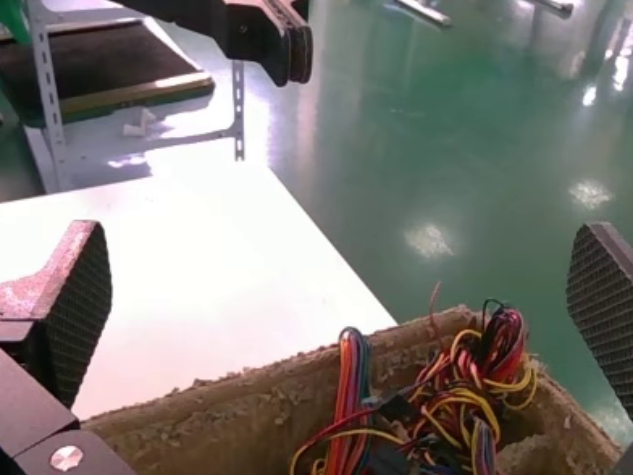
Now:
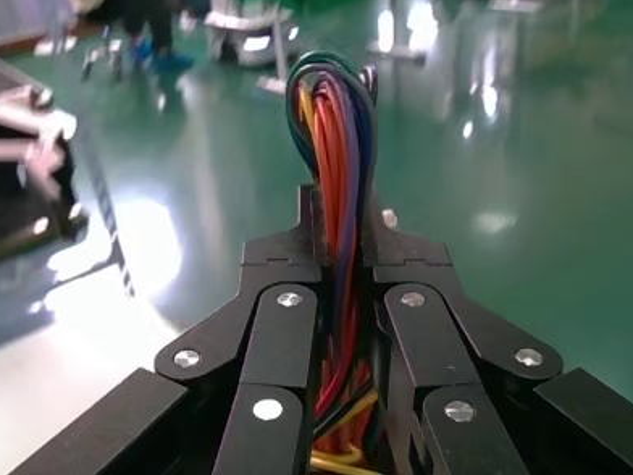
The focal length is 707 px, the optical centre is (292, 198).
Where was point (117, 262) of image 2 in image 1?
[233, 135]
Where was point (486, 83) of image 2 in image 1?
[624, 51]
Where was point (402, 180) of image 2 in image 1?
[513, 125]
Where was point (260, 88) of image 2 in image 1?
[394, 0]
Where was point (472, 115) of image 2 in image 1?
[598, 81]
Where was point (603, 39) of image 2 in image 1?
out of view
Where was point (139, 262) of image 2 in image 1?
[246, 142]
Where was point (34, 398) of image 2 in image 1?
[161, 232]
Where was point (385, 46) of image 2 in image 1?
out of view
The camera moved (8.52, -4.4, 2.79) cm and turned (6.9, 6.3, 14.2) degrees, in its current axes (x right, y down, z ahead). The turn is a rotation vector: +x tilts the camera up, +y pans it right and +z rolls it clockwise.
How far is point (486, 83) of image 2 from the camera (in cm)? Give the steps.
Same point in image 1: (624, 51)
Lens distortion: small
With the camera's turn undone = (624, 51) rotated by (-6.9, -6.3, -14.2) degrees = (495, 79)
Parallax in x = 495 - 486 = 9 px, too small to triangulate
Depth by eye ≈ 361.1 cm
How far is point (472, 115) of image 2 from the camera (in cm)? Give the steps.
Same point in image 1: (598, 81)
Lens distortion: small
With the camera's turn undone = (598, 81) rotated by (-6.9, -6.3, -14.2) degrees = (481, 111)
Parallax in x = 481 - 472 = 9 px, too small to triangulate
Depth by eye ≈ 327.5 cm
